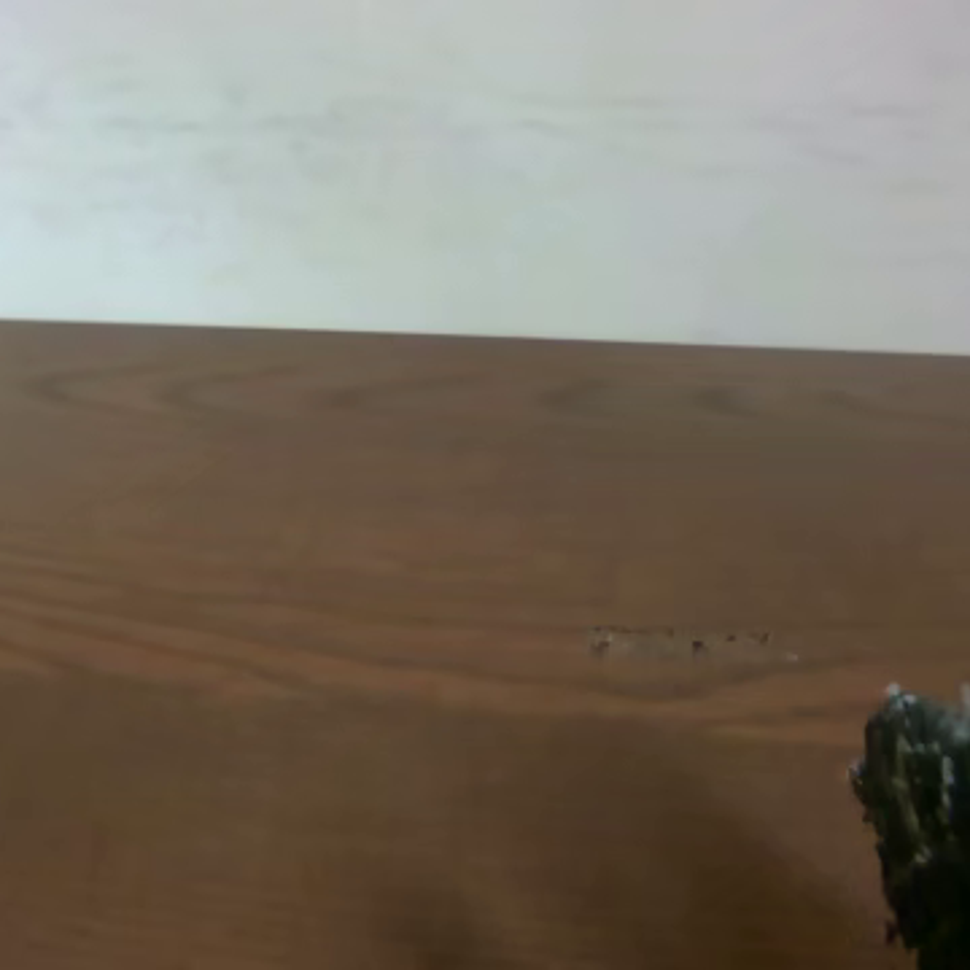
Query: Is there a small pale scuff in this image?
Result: Yes.
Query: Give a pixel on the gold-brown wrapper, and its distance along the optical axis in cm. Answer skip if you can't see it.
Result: skip
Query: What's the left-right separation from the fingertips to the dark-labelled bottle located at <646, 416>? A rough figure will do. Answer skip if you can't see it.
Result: skip
